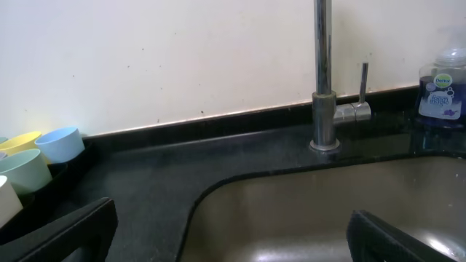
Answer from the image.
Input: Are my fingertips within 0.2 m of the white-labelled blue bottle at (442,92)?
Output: no
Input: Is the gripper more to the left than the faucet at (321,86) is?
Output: yes
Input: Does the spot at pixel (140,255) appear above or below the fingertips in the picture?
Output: below
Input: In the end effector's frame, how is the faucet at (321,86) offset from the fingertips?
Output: right: 0.130 m / down: 0.036 m / forward: 0.282 m
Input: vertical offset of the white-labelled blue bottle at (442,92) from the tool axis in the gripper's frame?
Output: down: 0.047 m
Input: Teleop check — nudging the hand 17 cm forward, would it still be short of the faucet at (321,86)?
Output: yes
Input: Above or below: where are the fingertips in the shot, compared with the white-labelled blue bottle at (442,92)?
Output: below
